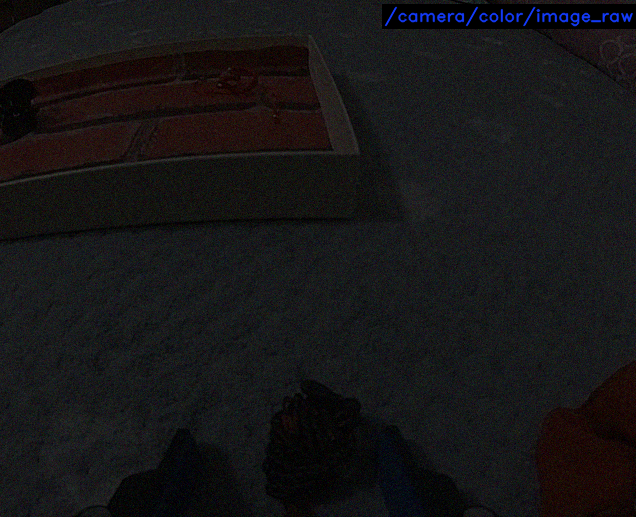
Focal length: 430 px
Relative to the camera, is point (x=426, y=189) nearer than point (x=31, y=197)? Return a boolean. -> False
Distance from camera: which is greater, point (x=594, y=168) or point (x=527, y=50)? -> Point (x=527, y=50).
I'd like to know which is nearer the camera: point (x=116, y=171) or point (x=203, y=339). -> Point (x=203, y=339).
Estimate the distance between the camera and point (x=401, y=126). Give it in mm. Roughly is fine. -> 281 mm.
